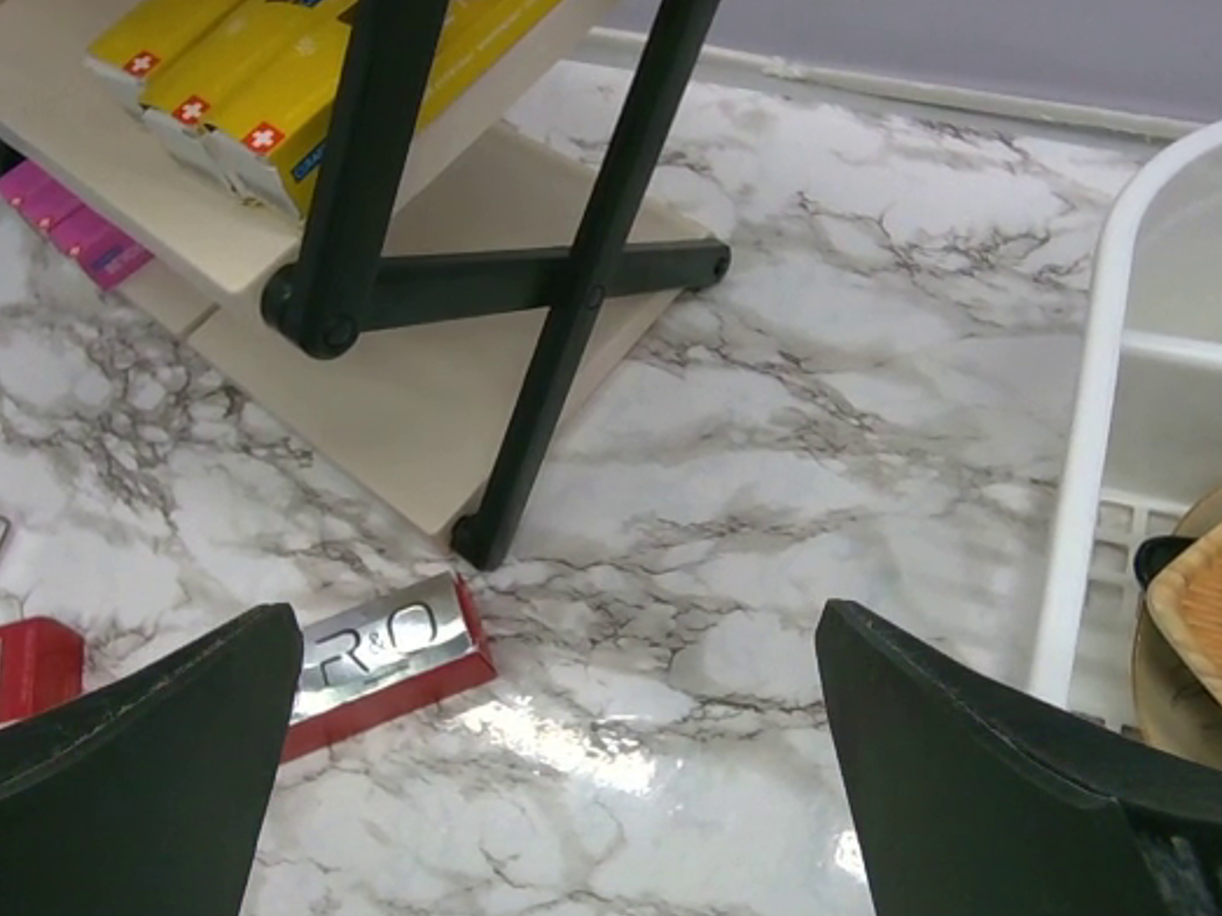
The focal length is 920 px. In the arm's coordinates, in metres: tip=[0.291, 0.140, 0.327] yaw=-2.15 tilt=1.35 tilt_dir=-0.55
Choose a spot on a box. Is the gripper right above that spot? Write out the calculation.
Box: pixel (269, 129)
Spot straight below the gripper: (690, 852)
Offset right in the picture ~ -0.097 m
Offset up in the picture ~ 0.180 m
Picture right, in the arm's axes = (cos(yaw), sin(yaw)) = (cos(-2.15), sin(-2.15)) = (-0.547, -0.837)
Picture up, in the arm's axes = (-sin(yaw), cos(yaw)) = (0.837, -0.547)
Move = offset right * picture right + offset up * picture up = -0.097 * (-0.547, -0.837) + 0.180 * (0.837, -0.547) = (0.204, -0.017) m
Goal = tip + move = (0.291, 0.140) + (0.204, -0.017) = (0.495, 0.123) m
Length of the move = sqrt(0.204**2 + (-0.017)**2) = 0.205 m
Lined up (within 0.02 m)? 0.205 >= 0.02, so no
